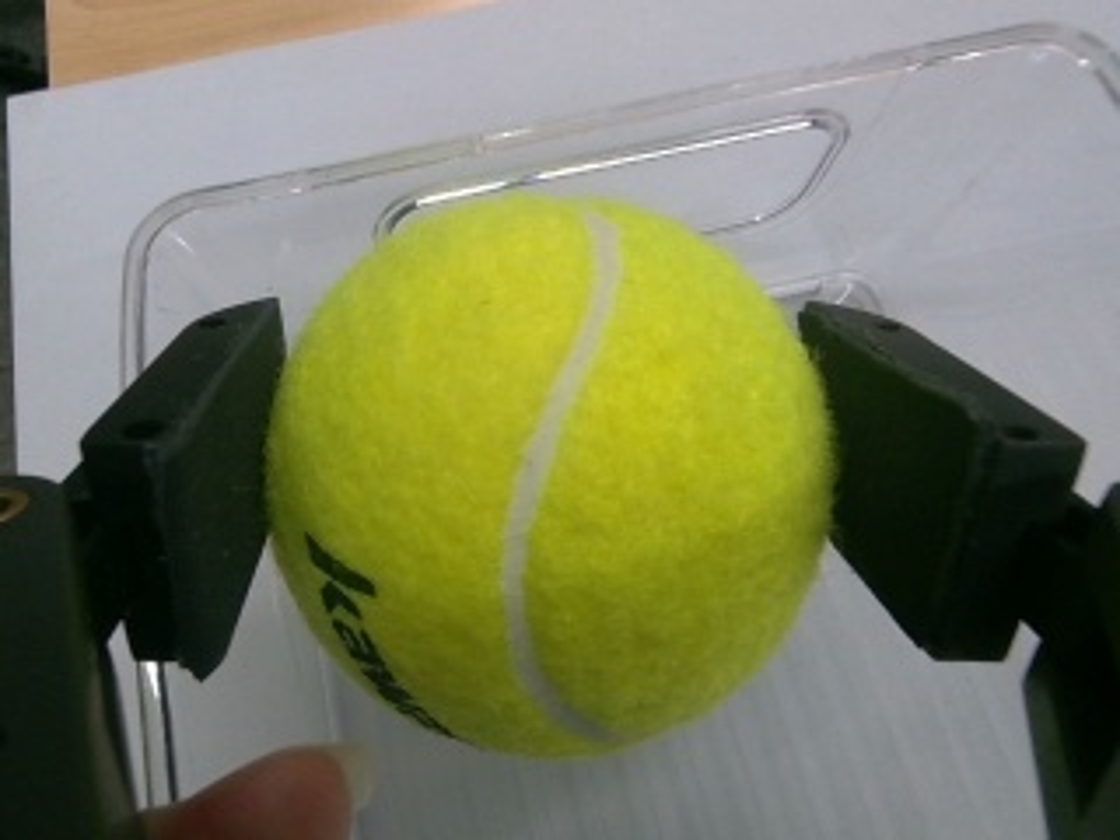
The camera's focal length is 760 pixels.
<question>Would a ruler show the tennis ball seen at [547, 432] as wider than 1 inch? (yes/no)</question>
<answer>yes</answer>
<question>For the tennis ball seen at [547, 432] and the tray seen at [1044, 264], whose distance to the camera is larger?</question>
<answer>My answer is the tray.</answer>
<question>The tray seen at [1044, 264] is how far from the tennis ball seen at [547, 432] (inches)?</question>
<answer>I'd say 7.3 inches.</answer>
